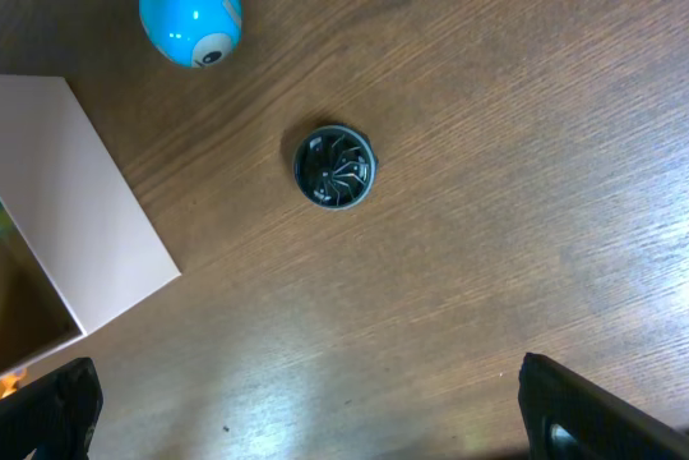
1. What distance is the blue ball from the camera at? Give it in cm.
23.0 cm
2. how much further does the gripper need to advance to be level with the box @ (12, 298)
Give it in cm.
26.5 cm
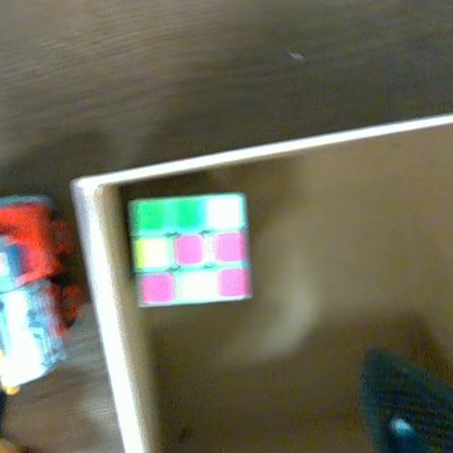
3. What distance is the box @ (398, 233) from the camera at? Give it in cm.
26.6 cm
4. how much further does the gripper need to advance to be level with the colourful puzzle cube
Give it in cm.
11.8 cm
